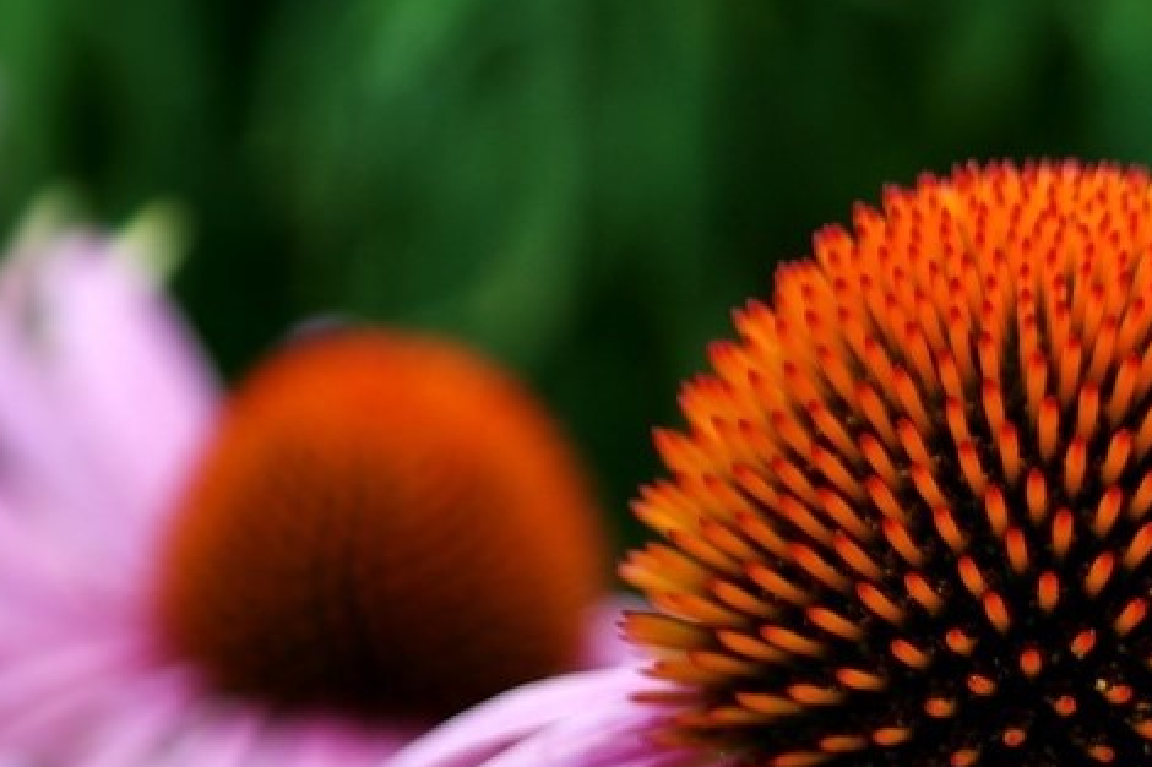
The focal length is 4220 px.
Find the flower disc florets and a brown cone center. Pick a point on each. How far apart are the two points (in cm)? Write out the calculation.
Flower disc florets: at (1045, 532), depth ≈ 19.1 cm
Brown cone center: at (381, 535), depth ≈ 28.5 cm
Difference in the image plane ≈ 4.0 cm
Depth difference = 28.5 − 19.1 = 9.4 cm
Straight-line distance = √(difference in the image plane² + depth difference²) = √(4.0² + 9.4²) = 10.2 cm
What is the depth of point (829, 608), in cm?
19.2
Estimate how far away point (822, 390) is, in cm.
19.6
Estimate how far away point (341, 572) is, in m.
0.284
